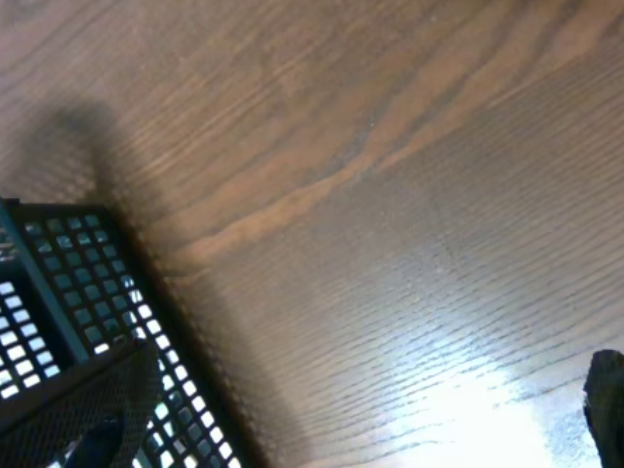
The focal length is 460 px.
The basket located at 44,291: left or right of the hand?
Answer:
Left
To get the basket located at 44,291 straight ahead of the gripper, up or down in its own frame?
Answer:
Down
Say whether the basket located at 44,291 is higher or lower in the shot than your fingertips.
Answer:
Higher
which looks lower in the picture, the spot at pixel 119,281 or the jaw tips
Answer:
The jaw tips
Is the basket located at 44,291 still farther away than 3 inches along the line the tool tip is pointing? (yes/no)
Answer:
Yes
